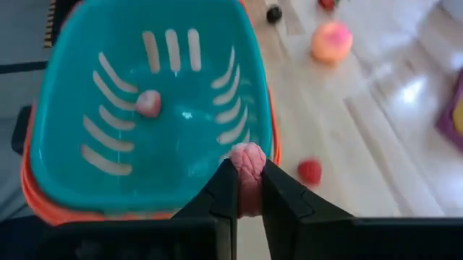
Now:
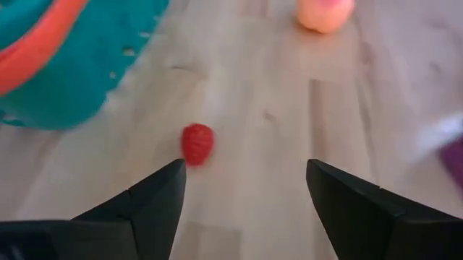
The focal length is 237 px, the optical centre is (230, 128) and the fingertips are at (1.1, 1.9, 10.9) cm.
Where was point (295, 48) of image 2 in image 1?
[321, 78]
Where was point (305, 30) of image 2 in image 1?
[322, 62]
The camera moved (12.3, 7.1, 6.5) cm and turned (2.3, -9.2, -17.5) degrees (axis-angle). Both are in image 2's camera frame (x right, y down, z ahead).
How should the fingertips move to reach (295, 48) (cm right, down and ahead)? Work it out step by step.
In image 1: (321, 78)
Lens distortion: small
With the camera's turn undone = (321, 78) rotated by (-2.3, 9.2, 17.5) degrees = (377, 122)
Parallax in x = 377 - 295 = 82 px
Pixels from centre = 377 - 230 = 147 px
Depth = (focal length * move right - pixels from centre * move ahead) / parallax = (237 * 12.3 - 147 * 6.5) / 82 = (2915.1 - 955.5) / 82 = 1959.6 / 82 = 23.9 cm
Right of the camera = (x - centre x) * depth / focal length = (295 - 230) * 23.9 / 237 = 6.6 cm
Down from the camera = (y - centre y) * depth / focal length = (48 - 128) * 23.9 / 237 = -8.1 cm
Offset = (right, down, depth) - fingertips = (6.6, -8.1, 23.9) - (1.1, 1.9, 10.9) = (5.5, -10.0, 13.0) cm
Between the fingers? no
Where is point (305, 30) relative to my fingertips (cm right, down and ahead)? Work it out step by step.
In image 1: (322, 62)
Lens distortion: small
With the camera's turn undone = (322, 62) rotated by (-2.3, 9.2, 17.5) degrees = (384, 106)
Parallax in x = 384 - 305 = 79 px
Pixels from centre = 384 - 230 = 154 px
Depth = (focal length * move right - pixels from centre * move ahead) / parallax = (237 * 12.3 - 154 * 6.5) / 79 = (2915.1 - 1001) / 79 = 1914.1 / 79 = 24.2 cm
Right of the camera = (x - centre x) * depth / focal length = (305 - 230) * 24.2 / 237 = 7.7 cm
Down from the camera = (y - centre y) * depth / focal length = (30 - 128) * 24.2 / 237 = -10.0 cm
Offset = (right, down, depth) - fingertips = (7.7, -10.0, 24.2) - (1.1, 1.9, 10.9) = (6.6, -11.9, 13.3) cm
Between the fingers? no
